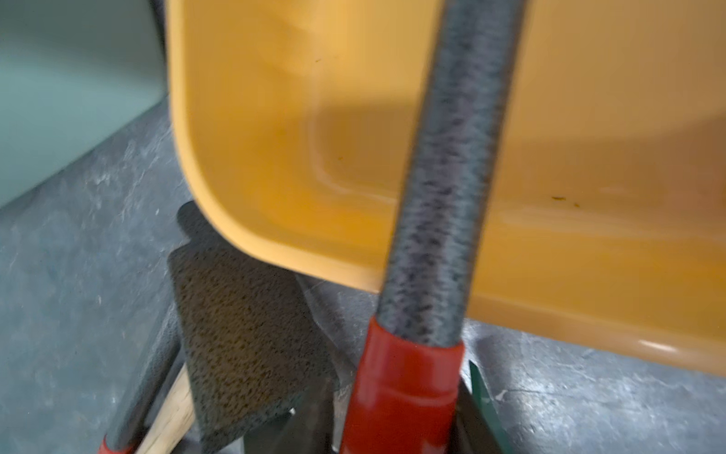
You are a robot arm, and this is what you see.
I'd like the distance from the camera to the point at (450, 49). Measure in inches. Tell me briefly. 2.7 in or so.
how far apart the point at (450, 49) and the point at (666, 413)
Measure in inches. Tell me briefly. ~6.7 in
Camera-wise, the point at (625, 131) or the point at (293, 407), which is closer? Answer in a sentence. Pretty sure it's the point at (625, 131).
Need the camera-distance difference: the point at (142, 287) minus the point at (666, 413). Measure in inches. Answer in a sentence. The point at (142, 287) sits 5.6 in further back.
